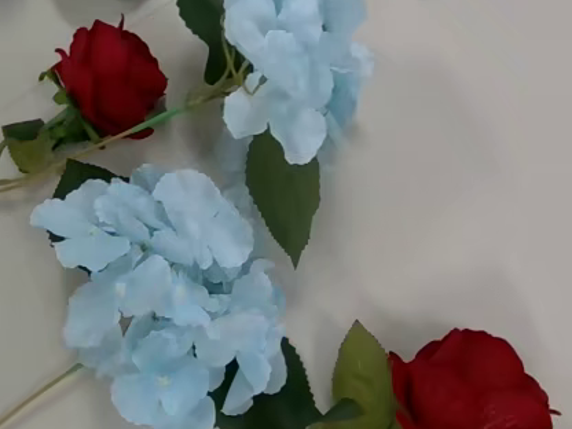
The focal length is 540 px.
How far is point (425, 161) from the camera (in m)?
0.366
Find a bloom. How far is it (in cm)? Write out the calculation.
Pixel: (469, 400)
Edges: (396, 415), (543, 392)
Span in the image = sqrt((543 - 396)^2 + (415 - 392)^2) = 149 px
Physical span ≈ 7.2 cm
Depth = focal length * physical span / span in the image = 540 * 7.2 / 149 = 26.1 cm
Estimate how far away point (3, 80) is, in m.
0.437
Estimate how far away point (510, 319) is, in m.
0.332
